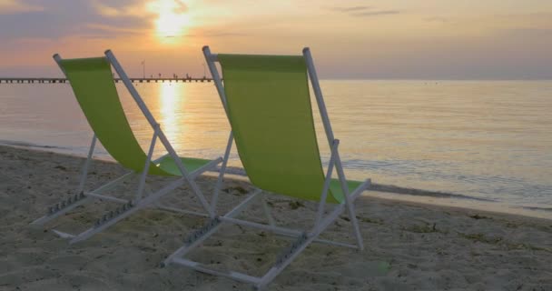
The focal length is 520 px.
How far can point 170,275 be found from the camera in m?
2.76

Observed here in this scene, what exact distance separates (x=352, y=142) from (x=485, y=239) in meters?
8.76

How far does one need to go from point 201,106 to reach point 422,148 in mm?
21174

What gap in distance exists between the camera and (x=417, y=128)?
642 inches

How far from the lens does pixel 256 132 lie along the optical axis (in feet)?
9.16

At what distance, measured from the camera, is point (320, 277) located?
111 inches

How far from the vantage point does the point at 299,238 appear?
270 centimetres

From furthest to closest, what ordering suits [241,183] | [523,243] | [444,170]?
[444,170] > [241,183] > [523,243]

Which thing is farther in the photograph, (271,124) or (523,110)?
(523,110)

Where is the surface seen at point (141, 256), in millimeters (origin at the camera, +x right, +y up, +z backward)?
(-787, -649, -3018)

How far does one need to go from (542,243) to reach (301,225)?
188 cm

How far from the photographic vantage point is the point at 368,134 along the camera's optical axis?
14.6 meters

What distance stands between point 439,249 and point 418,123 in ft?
50.3

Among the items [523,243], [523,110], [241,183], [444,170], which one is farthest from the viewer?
[523,110]

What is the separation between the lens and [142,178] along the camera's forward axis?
3.14 metres

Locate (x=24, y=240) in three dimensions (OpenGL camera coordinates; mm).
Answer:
(-1599, -604, -3293)

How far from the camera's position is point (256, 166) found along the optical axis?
2.90 meters

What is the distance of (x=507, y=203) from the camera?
6492mm

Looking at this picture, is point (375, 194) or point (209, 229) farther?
point (375, 194)

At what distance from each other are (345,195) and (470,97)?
132 feet

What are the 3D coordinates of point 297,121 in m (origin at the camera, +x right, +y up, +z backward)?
(0.11, 0.12, -2.62)

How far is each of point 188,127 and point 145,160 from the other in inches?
514

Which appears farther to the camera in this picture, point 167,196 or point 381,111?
point 381,111
